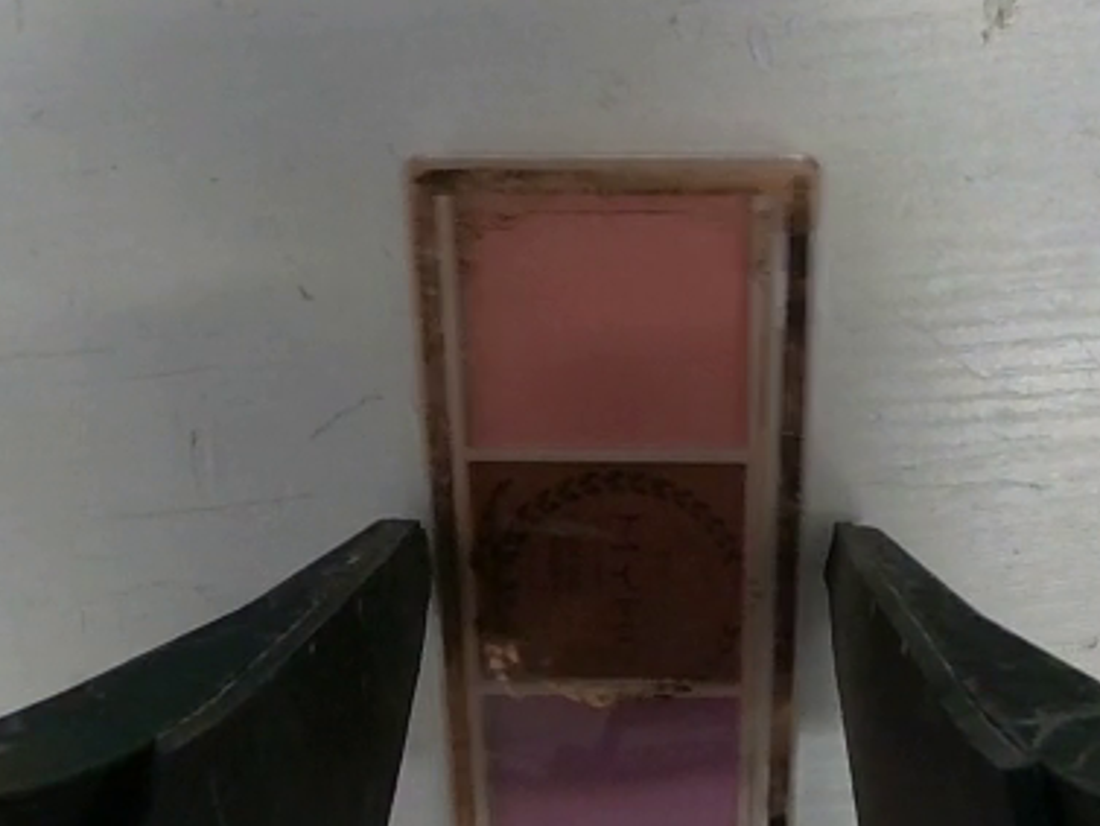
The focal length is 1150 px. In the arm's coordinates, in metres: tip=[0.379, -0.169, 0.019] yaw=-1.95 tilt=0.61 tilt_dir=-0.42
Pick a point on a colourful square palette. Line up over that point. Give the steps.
Colourful square palette: pixel (608, 307)
Spot straight below the gripper: (625, 547)
Error right in the picture: about -0.001 m
Error up in the picture: about 0.032 m
Picture right, in the arm's axes = (cos(yaw), sin(yaw)) = (cos(-1.95), sin(-1.95)) = (-0.370, -0.929)
Picture up, in the arm's axes = (-sin(yaw), cos(yaw)) = (0.929, -0.370)
Move = error right * picture right + error up * picture up = -0.001 * (-0.370, -0.929) + 0.032 * (0.929, -0.370) = (0.030, -0.011) m
Goal = tip + move = (0.379, -0.169) + (0.030, -0.011) = (0.409, -0.180) m
Length of the move = sqrt(0.030^2 + (-0.011)^2) = 0.032 m
Already lined up (within 0.02 m)? 0.032 >= 0.02, so no
